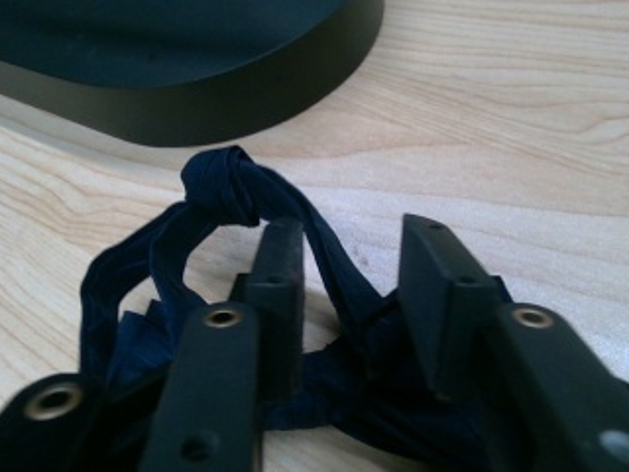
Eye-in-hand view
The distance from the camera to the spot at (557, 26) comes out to 0.165 meters.
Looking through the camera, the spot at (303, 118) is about 0.162 meters away.
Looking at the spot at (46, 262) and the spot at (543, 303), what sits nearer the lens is the spot at (543, 303).
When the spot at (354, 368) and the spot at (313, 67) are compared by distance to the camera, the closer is the spot at (354, 368).
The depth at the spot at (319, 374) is 0.092 meters.
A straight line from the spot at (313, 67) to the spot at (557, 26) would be 0.099 meters long.
